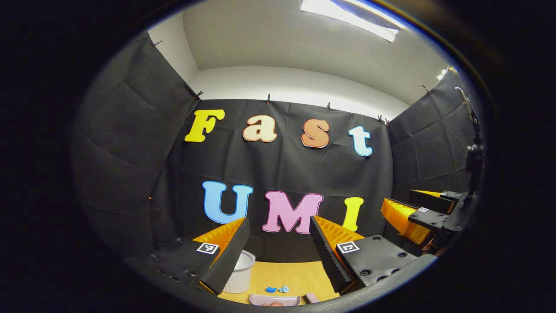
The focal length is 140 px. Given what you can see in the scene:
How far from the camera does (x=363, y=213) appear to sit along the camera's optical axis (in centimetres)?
67.3

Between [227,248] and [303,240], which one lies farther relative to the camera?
[303,240]

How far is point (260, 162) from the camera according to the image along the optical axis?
2.521 feet

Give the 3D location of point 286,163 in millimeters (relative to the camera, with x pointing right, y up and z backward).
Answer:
(47, -30, -763)

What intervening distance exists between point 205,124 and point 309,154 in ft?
2.473

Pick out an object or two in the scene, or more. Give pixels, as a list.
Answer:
- white garbage bin (239, 271)
- tan wooden desktop (295, 276)
- pale pink dustpan (274, 300)
- pale ceiling (278, 39)
- bright ceiling light (350, 19)

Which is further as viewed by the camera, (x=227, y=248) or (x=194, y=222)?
(x=194, y=222)

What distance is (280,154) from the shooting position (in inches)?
30.89

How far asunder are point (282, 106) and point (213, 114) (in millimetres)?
510

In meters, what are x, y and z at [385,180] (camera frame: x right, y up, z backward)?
(0.708, -0.160, -0.705)

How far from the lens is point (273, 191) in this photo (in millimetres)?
720

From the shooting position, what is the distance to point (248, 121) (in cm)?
86.7

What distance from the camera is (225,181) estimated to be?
2.462 ft

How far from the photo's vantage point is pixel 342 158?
76.8 centimetres

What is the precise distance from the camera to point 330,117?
0.872 m

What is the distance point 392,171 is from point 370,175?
0.206m

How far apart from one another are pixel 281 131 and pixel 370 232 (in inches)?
37.94
